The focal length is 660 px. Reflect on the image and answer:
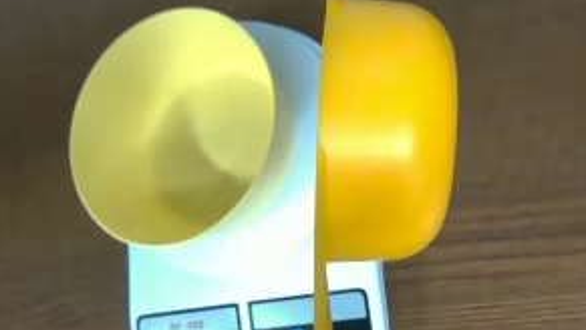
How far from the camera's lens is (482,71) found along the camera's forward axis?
350mm

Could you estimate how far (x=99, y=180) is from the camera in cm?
34.9

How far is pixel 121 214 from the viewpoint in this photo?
1.122 feet

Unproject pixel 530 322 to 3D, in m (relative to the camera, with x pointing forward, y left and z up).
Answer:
(0.308, -0.117, -0.077)

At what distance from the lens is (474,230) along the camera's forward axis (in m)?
0.33

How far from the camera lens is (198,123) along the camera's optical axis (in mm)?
370

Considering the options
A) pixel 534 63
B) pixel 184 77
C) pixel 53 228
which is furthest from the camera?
pixel 53 228

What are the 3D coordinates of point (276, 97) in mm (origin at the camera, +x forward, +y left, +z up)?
(308, 7, 31)

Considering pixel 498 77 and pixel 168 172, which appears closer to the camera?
pixel 498 77

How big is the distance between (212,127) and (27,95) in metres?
0.20

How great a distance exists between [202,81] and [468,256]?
172mm

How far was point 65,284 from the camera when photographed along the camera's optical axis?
0.44 meters

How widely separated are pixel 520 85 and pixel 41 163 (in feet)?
1.08

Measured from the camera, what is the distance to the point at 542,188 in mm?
321

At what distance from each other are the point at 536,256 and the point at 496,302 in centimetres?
3.1

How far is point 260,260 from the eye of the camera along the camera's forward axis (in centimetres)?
34.6

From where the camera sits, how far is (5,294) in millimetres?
461

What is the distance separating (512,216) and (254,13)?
0.21 meters

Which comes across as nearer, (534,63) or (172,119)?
(534,63)

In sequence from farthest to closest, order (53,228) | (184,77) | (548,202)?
(53,228) > (184,77) > (548,202)

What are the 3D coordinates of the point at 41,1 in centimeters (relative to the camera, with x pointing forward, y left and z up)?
(51.4, 18.7, 12.2)

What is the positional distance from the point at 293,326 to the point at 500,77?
0.17 meters

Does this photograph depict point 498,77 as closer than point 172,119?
Yes
